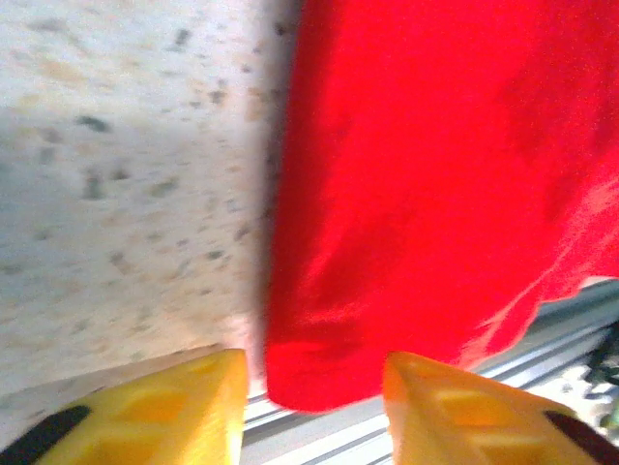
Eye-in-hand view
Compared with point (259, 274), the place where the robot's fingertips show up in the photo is lower.
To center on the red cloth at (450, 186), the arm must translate right.
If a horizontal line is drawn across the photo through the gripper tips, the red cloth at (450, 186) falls above it.
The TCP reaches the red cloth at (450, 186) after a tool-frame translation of 0.034 m to the right, 0.040 m up and 0.024 m forward.
